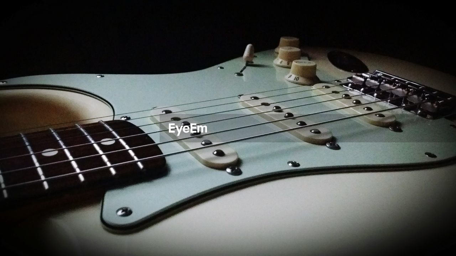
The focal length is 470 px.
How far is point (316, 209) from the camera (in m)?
0.325
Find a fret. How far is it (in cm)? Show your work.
Pixel: (35, 161)
Edge pixels: (22, 133), (48, 188)
Size in the image = sqrt((48 - 22)**2 + (188 - 133)**2) = 61 px
Real size ~ 4.1 cm
Depth = focal length * real size / size in the image = 470 * 4.1 / 61 = 31.6 cm
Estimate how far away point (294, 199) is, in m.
0.333
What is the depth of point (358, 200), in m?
0.336
